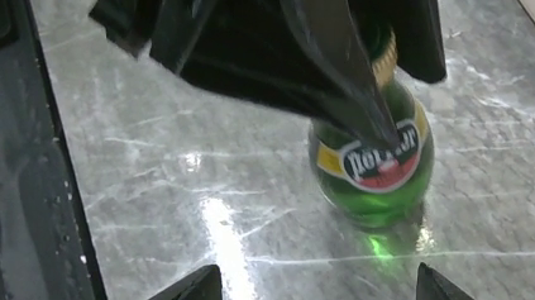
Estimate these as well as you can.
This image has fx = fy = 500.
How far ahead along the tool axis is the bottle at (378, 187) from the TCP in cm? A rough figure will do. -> 7
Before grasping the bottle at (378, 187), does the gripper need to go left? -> Nope
